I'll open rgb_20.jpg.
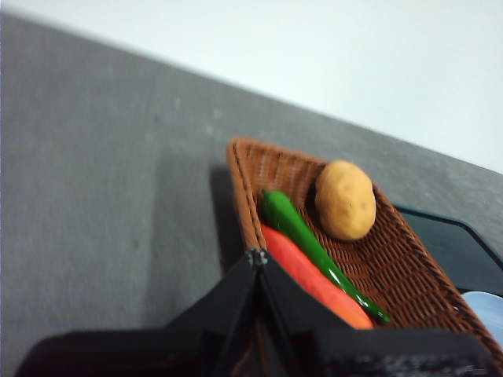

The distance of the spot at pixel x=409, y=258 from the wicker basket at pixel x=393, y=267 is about 1.8 centimeters.
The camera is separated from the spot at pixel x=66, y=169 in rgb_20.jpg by 33.4 centimeters.
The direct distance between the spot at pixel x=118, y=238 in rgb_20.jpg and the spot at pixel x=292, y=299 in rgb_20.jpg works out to 23.5 centimeters.
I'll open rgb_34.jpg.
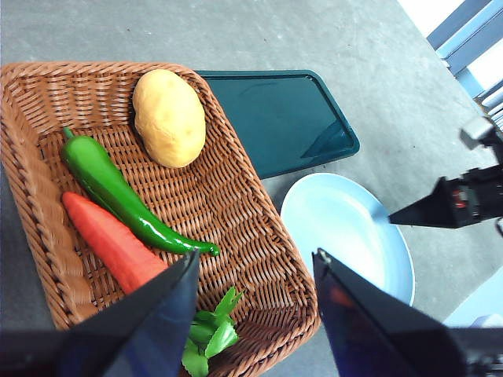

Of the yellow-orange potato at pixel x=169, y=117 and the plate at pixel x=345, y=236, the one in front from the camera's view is the yellow-orange potato.
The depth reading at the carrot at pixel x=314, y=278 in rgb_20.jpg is 28.1 centimeters.
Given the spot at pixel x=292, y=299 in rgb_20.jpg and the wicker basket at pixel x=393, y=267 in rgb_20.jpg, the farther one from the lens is the wicker basket at pixel x=393, y=267 in rgb_20.jpg.
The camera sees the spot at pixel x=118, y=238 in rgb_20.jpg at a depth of 29.2 centimeters.
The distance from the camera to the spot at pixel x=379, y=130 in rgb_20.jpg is 91.0 centimeters.
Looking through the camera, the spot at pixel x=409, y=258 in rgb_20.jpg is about 35.1 centimeters away.
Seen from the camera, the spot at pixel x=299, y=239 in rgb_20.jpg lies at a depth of 33.1 centimeters.
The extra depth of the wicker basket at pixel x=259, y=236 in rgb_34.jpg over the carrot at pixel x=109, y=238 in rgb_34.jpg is 6.5 centimeters.
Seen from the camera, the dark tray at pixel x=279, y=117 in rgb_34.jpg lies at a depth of 50.6 centimeters.
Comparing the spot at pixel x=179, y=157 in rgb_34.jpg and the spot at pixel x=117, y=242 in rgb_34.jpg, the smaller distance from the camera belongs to the spot at pixel x=117, y=242 in rgb_34.jpg.
